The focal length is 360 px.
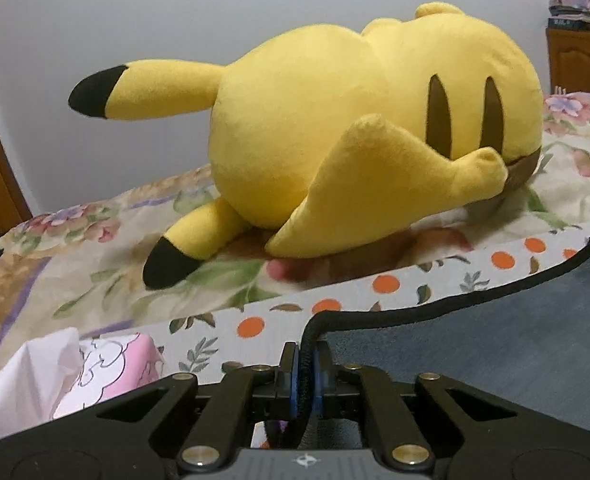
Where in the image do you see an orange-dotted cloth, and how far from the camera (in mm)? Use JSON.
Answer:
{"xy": [400, 291], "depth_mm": 253}

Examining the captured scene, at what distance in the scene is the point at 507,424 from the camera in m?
0.060

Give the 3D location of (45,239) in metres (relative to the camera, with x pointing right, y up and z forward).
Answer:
(-0.441, 0.010, 0.516)

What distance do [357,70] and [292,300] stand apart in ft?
0.707

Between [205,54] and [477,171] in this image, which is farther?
[205,54]

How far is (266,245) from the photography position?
35.5 centimetres

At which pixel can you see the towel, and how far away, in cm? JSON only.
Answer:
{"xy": [496, 367], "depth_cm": 16.2}

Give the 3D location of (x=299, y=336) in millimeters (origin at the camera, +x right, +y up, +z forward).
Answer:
(3, -65, 236)

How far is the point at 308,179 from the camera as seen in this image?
0.292 meters

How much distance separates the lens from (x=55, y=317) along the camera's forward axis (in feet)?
1.139

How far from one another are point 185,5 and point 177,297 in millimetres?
1251

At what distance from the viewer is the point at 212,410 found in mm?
74

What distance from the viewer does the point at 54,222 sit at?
1.870 feet

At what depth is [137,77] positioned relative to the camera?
0.294 metres

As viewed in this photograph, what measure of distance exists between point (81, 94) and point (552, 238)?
47.7cm

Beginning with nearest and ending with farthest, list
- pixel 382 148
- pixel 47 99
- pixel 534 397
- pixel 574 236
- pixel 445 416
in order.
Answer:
pixel 445 416
pixel 534 397
pixel 382 148
pixel 574 236
pixel 47 99

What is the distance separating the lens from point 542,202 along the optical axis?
354 mm

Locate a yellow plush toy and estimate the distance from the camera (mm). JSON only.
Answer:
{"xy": [352, 128], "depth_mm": 226}

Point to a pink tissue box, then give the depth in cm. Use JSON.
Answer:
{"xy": [114, 367], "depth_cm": 16.1}

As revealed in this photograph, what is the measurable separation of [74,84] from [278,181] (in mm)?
1389
